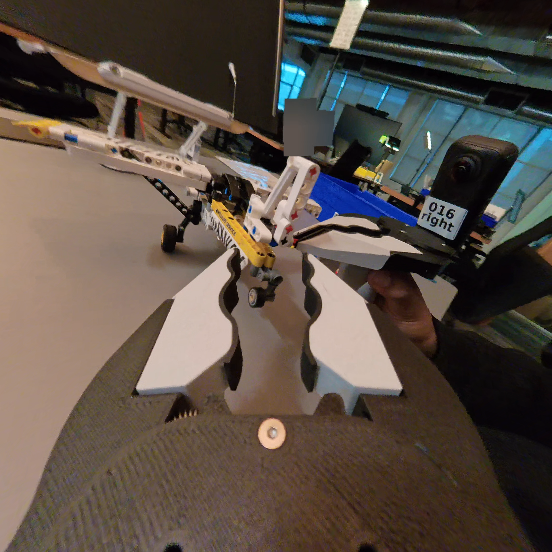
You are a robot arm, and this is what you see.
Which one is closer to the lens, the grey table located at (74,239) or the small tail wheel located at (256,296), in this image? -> The closer one is the small tail wheel.
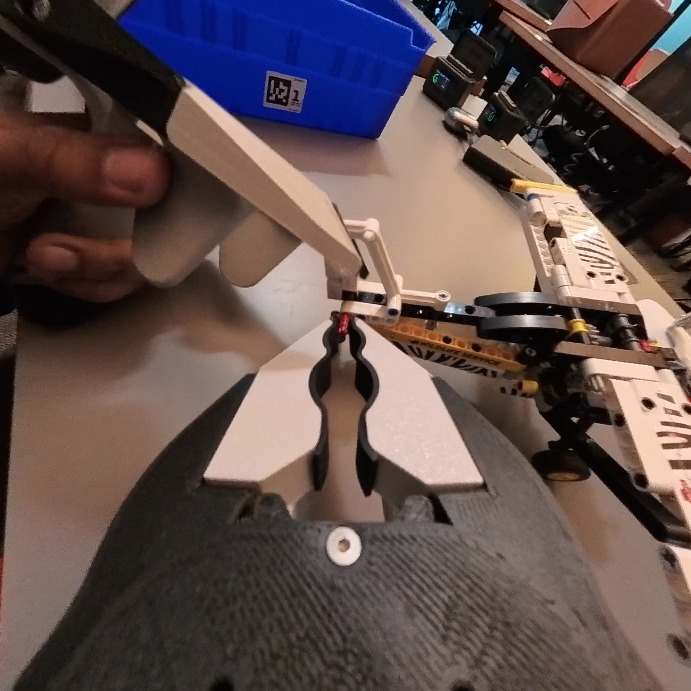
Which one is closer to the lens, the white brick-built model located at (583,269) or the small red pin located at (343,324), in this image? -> The closer one is the small red pin.
